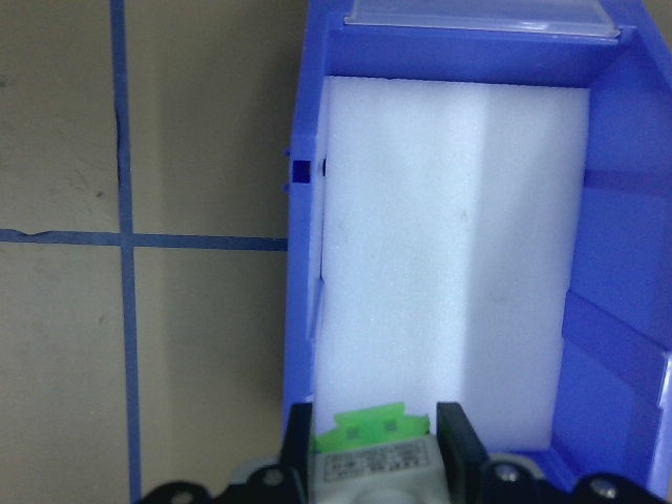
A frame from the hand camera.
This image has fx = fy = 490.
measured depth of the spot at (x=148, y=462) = 0.402 metres
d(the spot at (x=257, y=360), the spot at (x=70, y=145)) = 0.212 metres
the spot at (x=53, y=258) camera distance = 0.369 metres
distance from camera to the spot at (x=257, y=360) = 0.385 metres
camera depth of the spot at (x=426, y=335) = 0.374 metres
